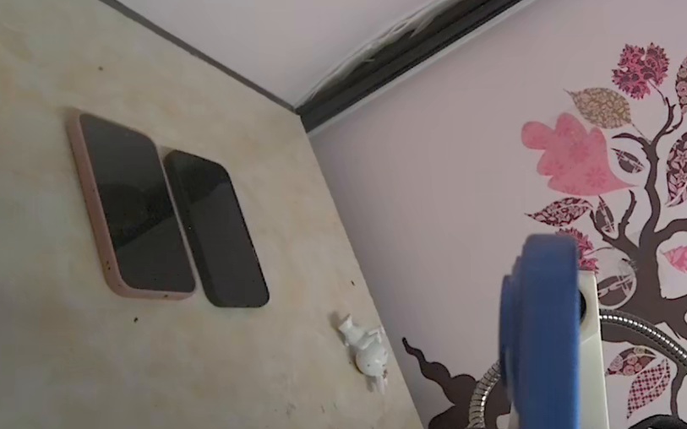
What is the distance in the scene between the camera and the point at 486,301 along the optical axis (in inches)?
31.86

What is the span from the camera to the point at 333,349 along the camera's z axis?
680 millimetres

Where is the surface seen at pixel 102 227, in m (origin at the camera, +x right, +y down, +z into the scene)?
(-0.161, 0.009, 0.494)

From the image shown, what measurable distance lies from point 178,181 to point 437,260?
39.6cm

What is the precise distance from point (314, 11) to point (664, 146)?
0.515 meters

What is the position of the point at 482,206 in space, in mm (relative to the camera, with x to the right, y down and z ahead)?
(206, -12, 836)

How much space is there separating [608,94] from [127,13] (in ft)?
1.940

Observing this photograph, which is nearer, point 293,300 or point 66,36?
point 66,36

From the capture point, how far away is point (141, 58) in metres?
0.663

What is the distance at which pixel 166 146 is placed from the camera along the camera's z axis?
62.0cm

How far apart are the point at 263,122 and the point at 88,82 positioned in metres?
0.260

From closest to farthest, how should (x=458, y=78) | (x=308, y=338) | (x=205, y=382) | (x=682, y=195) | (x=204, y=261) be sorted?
1. (x=205, y=382)
2. (x=204, y=261)
3. (x=308, y=338)
4. (x=682, y=195)
5. (x=458, y=78)

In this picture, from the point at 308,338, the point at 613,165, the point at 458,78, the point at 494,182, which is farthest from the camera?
the point at 458,78

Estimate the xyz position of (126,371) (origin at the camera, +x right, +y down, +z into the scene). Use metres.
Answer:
(-0.136, 0.099, 0.455)

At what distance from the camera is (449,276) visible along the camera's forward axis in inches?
33.23

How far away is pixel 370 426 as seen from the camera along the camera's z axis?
655 millimetres

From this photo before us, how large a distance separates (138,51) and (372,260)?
1.329 ft

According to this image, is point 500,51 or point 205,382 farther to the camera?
point 500,51

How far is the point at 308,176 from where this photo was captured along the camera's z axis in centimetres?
85.0

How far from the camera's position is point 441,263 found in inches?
33.61

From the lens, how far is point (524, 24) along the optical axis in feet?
2.771

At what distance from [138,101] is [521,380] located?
1.957 ft

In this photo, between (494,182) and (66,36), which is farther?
(494,182)
